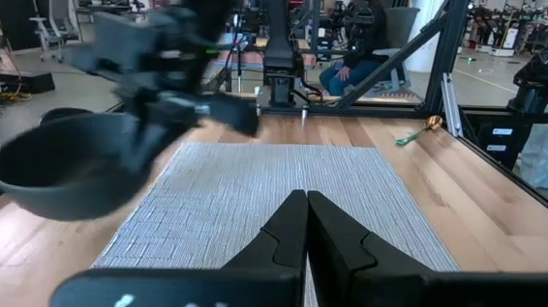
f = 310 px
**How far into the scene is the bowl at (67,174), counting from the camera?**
Around 34.0 cm.

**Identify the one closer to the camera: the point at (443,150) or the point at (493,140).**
The point at (443,150), it seems.

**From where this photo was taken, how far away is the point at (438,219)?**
The point at (438,219) sits about 38.6 cm away.

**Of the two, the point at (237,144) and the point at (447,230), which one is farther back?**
The point at (237,144) is the farther one.

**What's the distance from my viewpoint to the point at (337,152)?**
Maybe 56.0 cm.

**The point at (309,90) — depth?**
Its depth is about 83.4 cm.

